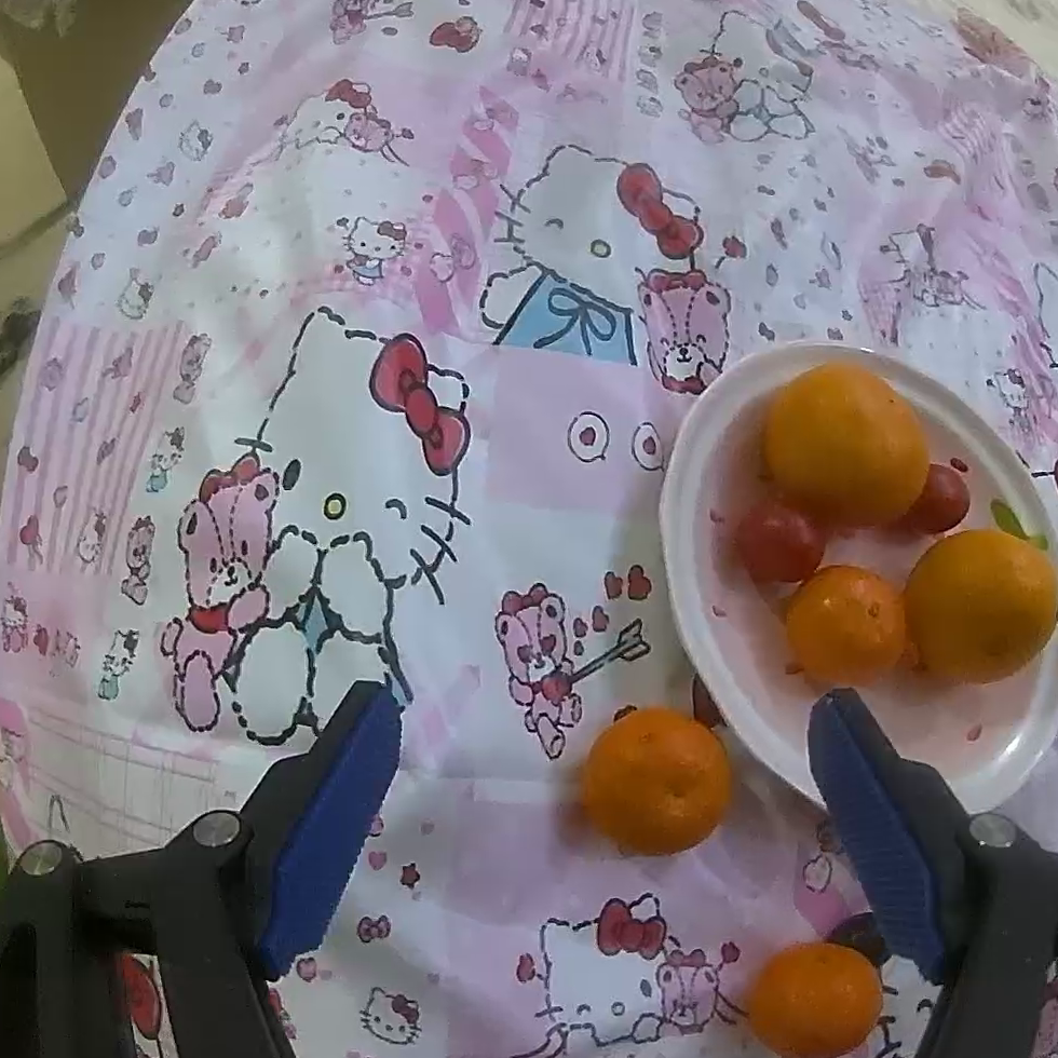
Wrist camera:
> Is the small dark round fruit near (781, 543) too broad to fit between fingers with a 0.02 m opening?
yes
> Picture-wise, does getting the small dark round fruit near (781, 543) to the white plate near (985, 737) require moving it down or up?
down
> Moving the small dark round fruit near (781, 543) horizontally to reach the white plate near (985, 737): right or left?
right
